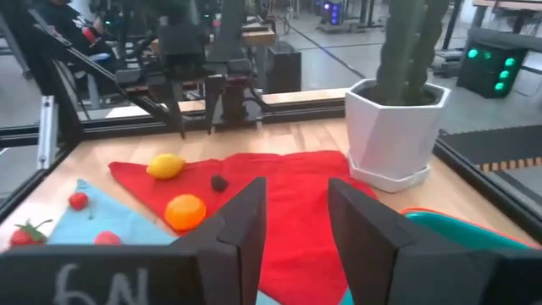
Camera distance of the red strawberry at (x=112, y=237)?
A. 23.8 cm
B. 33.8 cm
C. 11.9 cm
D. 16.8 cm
B
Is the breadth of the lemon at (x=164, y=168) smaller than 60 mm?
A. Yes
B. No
A
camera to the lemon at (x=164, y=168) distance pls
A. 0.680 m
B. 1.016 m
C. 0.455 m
C
